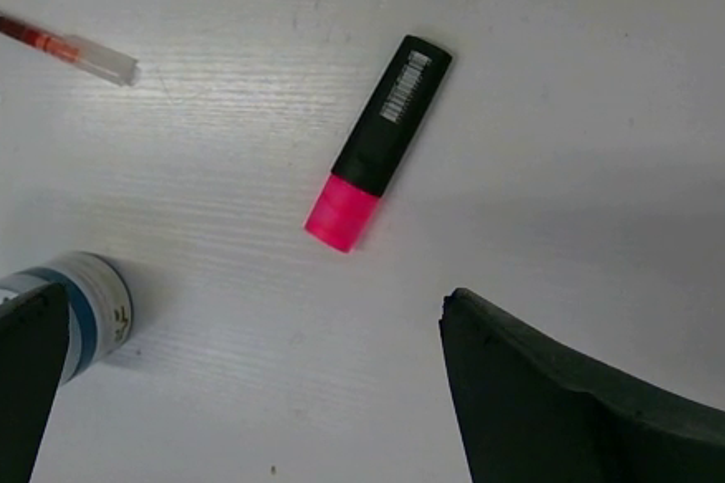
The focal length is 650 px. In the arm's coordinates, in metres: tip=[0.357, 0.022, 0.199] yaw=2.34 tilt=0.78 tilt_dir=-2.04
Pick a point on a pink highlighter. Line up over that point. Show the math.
Pink highlighter: at (368, 162)
Spot straight below the gripper: (380, 207)
Offset right in the image: about -0.005 m
Offset up in the image: about 0.023 m
Image right, in the arm's axes = (cos(yaw), sin(yaw)) = (cos(2.34), sin(2.34)) = (-0.696, 0.718)
Image up, in the arm's axes = (-sin(yaw), cos(yaw)) = (-0.718, -0.696)
Move = offset right * image right + offset up * image up = -0.005 * (-0.696, 0.718) + 0.023 * (-0.718, -0.696) = (-0.013, -0.020) m
Target = tip + move = (0.357, 0.022) + (-0.013, -0.020) = (0.344, 0.002) m
Length of the move = sqrt((-0.013)^2 + (-0.020)^2) = 0.024 m
Lined up to begin with (within 0.02 m)? 0.024 >= 0.02, so no
